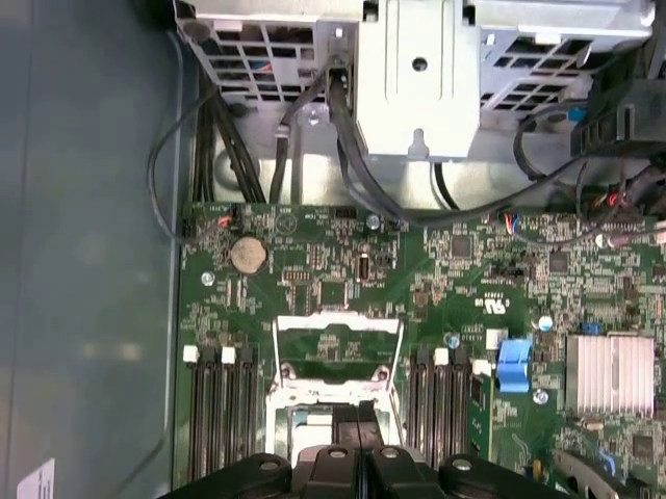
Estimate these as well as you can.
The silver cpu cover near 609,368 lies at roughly 23 centimeters from the camera.
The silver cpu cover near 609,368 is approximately 5 centimeters in width.
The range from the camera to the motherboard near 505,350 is 23 centimeters.
